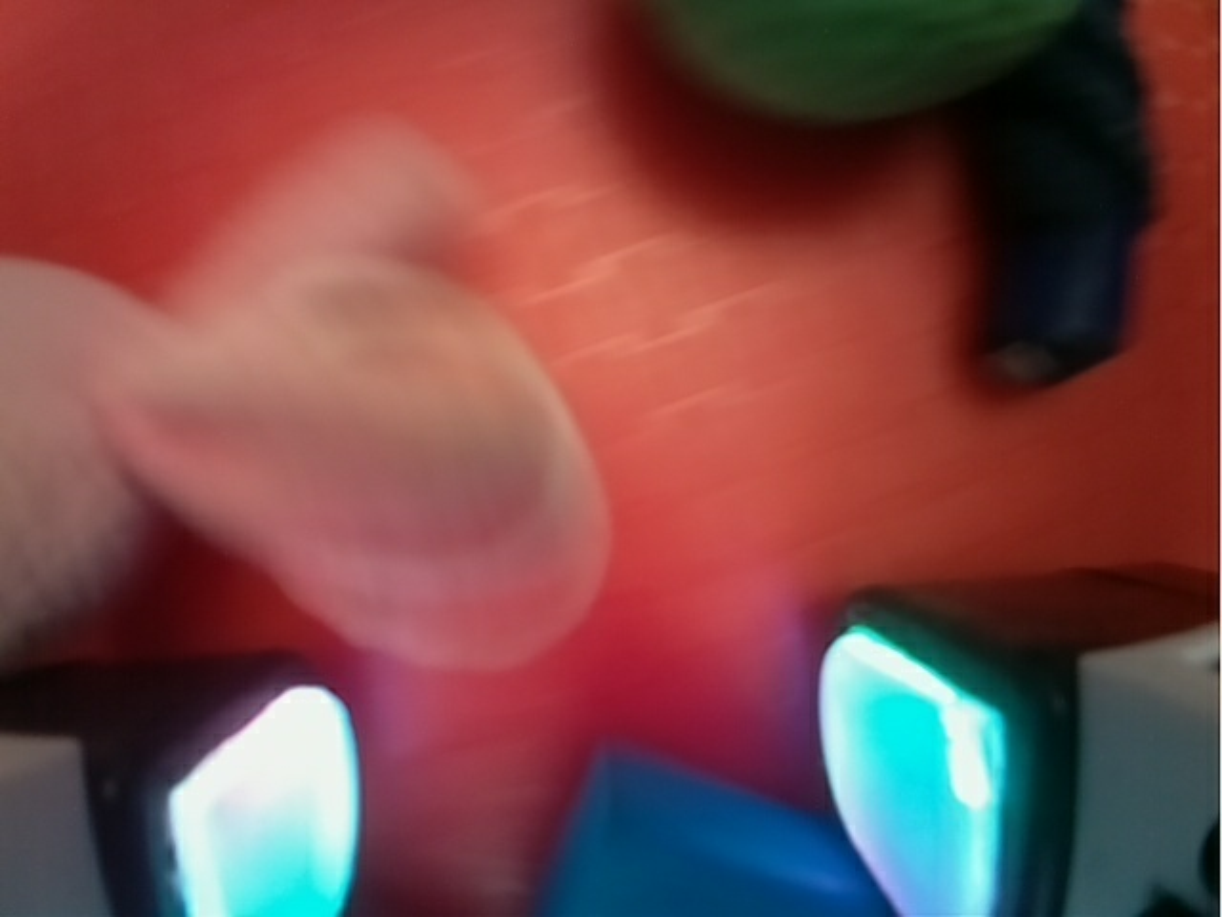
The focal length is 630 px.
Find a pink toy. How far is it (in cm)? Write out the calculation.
Location: (365, 461)
Opposite edges: (304, 159), (304, 608)
Size in the image = 608 - 159 = 449 px
Real size ≈ 4.8 cm
Depth = focal length × real size / size in the image = 630 × 4.8 / 449 = 6.7 cm
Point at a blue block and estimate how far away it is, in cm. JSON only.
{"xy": [669, 849], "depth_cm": 6.9}
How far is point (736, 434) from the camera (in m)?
0.068
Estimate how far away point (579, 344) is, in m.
0.067
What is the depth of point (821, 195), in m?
0.067
